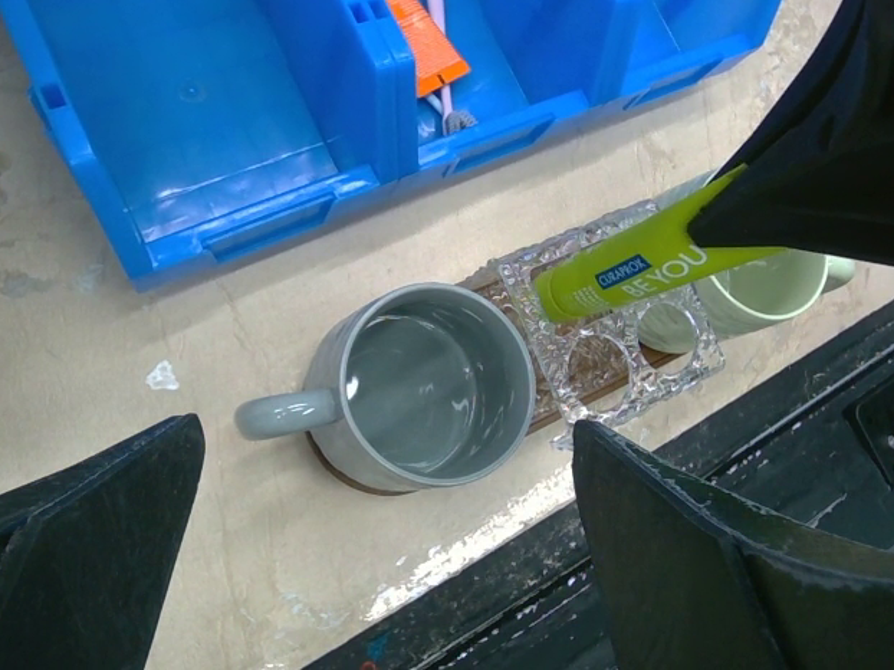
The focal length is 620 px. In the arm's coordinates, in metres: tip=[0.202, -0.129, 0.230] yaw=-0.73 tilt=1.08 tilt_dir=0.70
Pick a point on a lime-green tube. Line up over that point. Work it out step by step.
Lime-green tube: pixel (647, 260)
Where the gripper would land: (303, 451)
Error right in the image ≈ 0.113 m
Error up in the image ≈ 0.069 m
Image right, in the arm's axes = (cos(yaw), sin(yaw)) = (cos(-0.73), sin(-0.73)) = (0.745, -0.667)
Image up, in the arm's axes = (-sin(yaw), cos(yaw)) = (0.667, 0.745)
Move = error right × image right + error up × image up = 0.113 × (0.745, -0.667) + 0.069 × (0.667, 0.745) = (0.130, -0.024) m
New position = tip + move = (0.202, -0.129) + (0.130, -0.024) = (0.332, -0.153) m
Distance to move = √(0.130² + (-0.024)²) = 0.132 m
Lined up already (within 0.02 m)? 0.132 ≥ 0.02, so no
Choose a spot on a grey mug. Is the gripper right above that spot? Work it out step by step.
Grey mug: pixel (414, 403)
Where the gripper would land: (303, 451)
Error right in the image ≈ 0.057 m
Error up in the image ≈ 0.026 m
Image right, in the arm's axes = (cos(yaw), sin(yaw)) = (cos(-0.73), sin(-0.73)) = (0.745, -0.667)
Image up, in the arm's axes = (-sin(yaw), cos(yaw)) = (0.667, 0.745)
Move = error right × image right + error up × image up = 0.057 × (0.745, -0.667) + 0.026 × (0.667, 0.745) = (0.060, -0.019) m
New position = tip + move = (0.202, -0.129) + (0.060, -0.019) = (0.262, -0.148) m
Distance to move = √(0.060² + (-0.019)²) = 0.063 m
Lined up (within 0.02 m)? 0.063 ≥ 0.02, so no
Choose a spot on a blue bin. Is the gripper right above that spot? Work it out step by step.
Blue bin: pixel (240, 124)
Where the gripper would land: (303, 451)
Error right in the image ≈ -0.049 m
Error up in the image ≈ 0.197 m
Image right, in the arm's axes = (cos(yaw), sin(yaw)) = (cos(-0.73), sin(-0.73)) = (0.745, -0.667)
Image up, in the arm's axes = (-sin(yaw), cos(yaw)) = (0.667, 0.745)
Move = error right × image right + error up × image up = -0.049 × (0.745, -0.667) + 0.197 × (0.667, 0.745) = (0.095, 0.179) m
New position = tip + move = (0.202, -0.129) + (0.095, 0.179) = (0.297, 0.050) m
Distance to move = √(0.095² + 0.179²) = 0.203 m
Lined up (within 0.02 m)? 0.203 ≥ 0.02, so no
